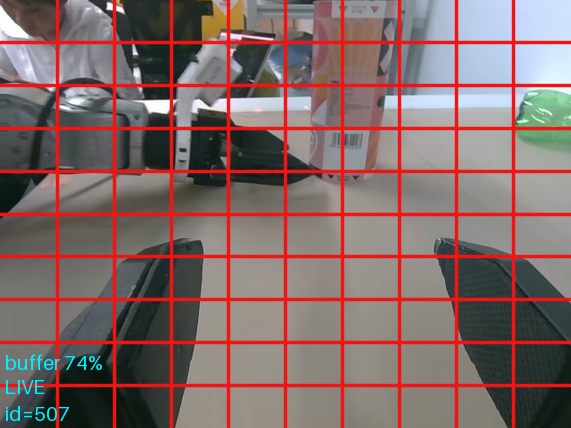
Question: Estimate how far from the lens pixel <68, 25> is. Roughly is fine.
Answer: 111 cm

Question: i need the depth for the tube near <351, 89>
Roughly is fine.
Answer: 30 cm

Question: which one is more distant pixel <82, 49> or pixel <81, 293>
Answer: pixel <82, 49>

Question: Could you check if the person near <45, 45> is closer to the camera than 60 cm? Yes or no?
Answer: no

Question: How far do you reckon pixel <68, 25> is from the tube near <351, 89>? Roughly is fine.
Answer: 122 cm

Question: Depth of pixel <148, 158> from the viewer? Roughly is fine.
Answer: 30 cm

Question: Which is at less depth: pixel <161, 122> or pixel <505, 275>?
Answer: pixel <505, 275>

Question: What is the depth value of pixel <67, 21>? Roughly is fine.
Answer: 111 cm

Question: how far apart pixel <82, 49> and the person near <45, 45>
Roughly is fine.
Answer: 10 cm

